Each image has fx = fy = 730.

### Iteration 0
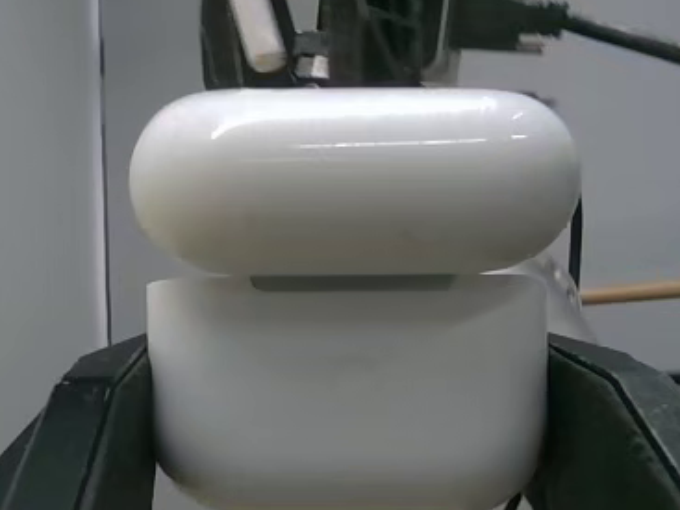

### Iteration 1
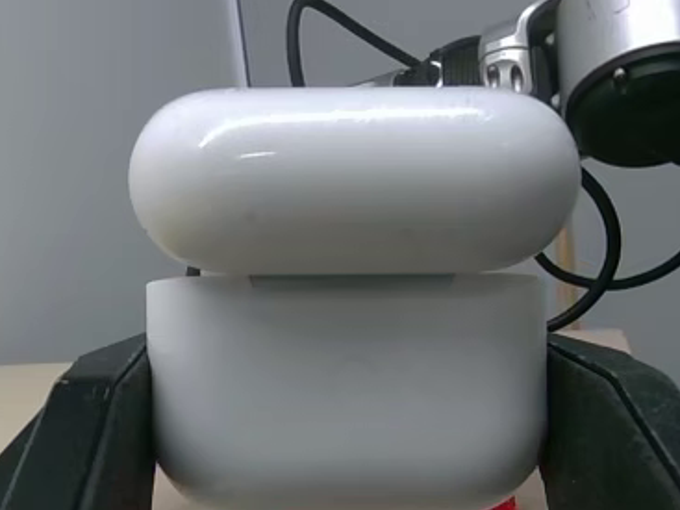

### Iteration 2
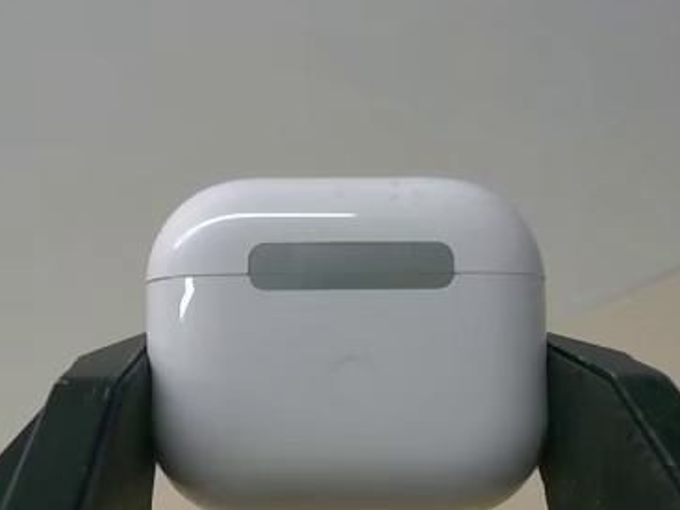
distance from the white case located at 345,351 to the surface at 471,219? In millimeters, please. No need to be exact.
22 mm
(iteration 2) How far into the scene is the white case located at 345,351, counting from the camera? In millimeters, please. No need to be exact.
87 mm
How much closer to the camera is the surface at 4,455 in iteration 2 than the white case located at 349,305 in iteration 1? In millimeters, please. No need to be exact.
23 mm
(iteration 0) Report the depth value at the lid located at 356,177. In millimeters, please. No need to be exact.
76 mm
